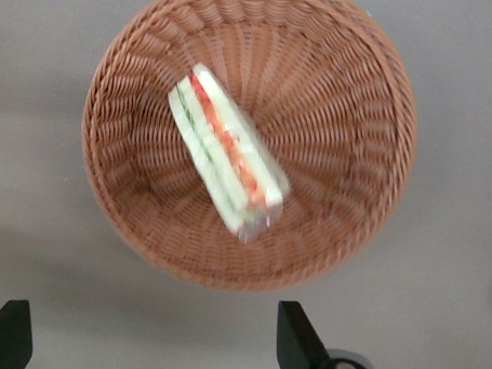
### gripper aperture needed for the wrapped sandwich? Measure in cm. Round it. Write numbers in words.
Six centimetres

